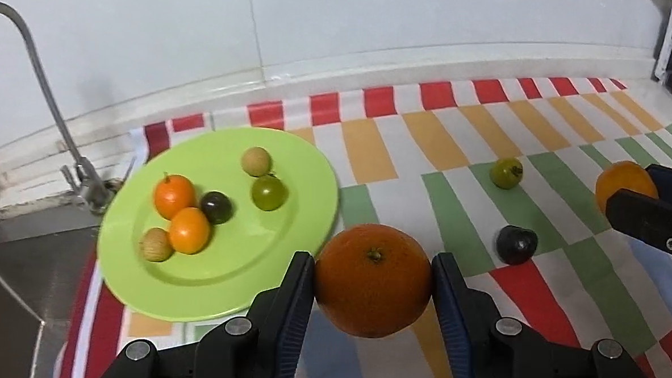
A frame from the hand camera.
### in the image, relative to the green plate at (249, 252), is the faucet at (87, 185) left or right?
left

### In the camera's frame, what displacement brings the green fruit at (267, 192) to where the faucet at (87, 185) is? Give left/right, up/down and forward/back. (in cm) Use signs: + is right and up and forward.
[-22.1, 0.3, 1.3]

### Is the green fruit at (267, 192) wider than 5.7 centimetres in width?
no

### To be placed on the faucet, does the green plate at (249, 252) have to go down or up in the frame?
up

